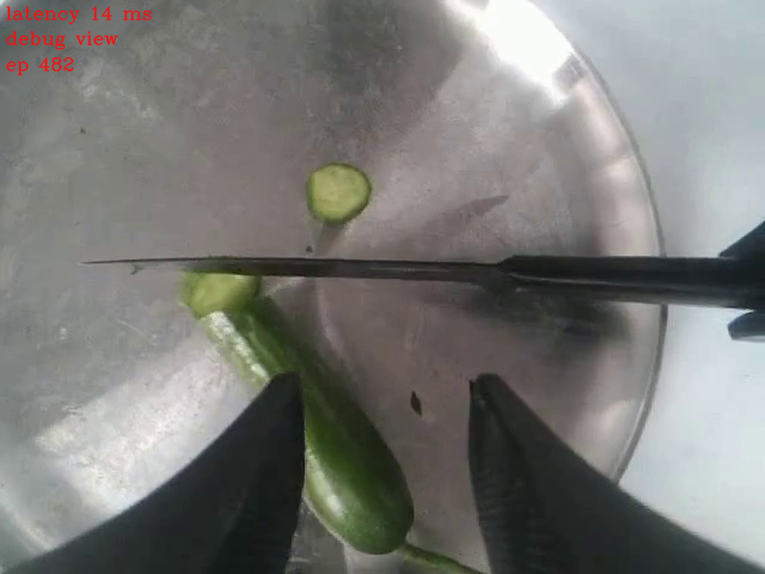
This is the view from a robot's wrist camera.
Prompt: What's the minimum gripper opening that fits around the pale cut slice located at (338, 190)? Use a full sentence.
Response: The real width of the pale cut slice located at (338, 190) is roughly 0.9 inches.

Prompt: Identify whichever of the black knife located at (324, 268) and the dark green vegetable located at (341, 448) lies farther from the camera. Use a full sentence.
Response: Seen from the camera, of the black knife located at (324, 268) and the dark green vegetable located at (341, 448) the further one is the black knife.

